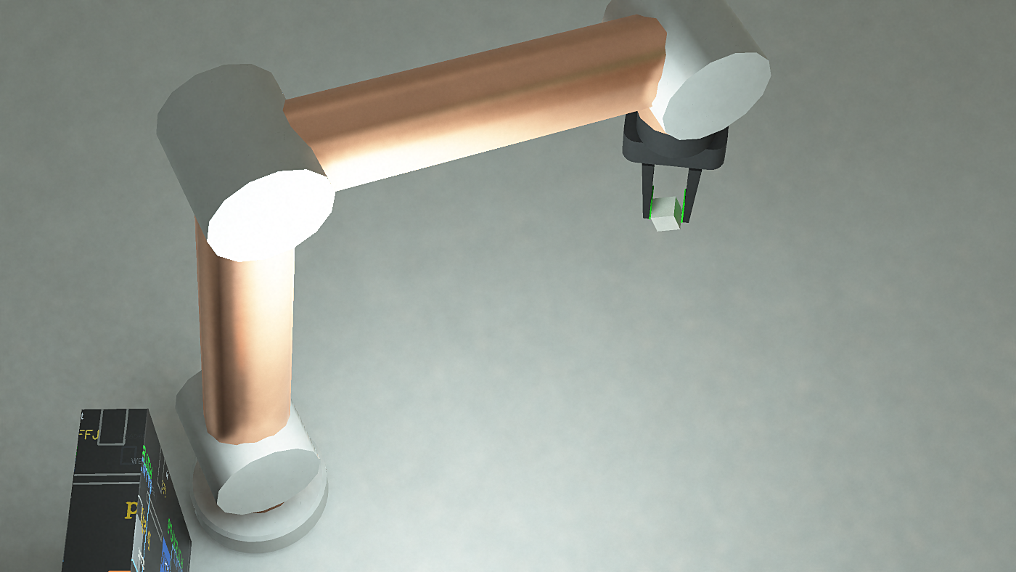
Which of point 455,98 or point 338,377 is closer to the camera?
point 455,98

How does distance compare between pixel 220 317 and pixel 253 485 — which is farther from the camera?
pixel 253 485

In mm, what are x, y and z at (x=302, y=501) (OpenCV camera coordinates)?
(-205, 215, 1827)

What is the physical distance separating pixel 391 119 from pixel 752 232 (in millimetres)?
719

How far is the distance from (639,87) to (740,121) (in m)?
0.631

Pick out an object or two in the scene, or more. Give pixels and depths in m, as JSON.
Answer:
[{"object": "cube", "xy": [666, 213], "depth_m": 1.779}]

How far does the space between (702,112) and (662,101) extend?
1.81 inches

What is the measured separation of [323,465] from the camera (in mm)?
1851

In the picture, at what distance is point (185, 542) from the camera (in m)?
1.800

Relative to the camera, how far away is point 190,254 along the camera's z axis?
2.029 m

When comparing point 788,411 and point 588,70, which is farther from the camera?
point 788,411

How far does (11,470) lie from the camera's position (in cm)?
188.2

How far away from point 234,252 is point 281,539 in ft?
1.595

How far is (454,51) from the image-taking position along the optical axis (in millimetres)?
2191

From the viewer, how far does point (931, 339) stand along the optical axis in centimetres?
197.6

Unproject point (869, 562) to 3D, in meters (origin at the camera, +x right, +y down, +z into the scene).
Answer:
(0.363, 0.277, 1.833)

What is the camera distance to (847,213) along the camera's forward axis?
2.066 metres

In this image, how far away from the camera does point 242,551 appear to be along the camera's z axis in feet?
5.999
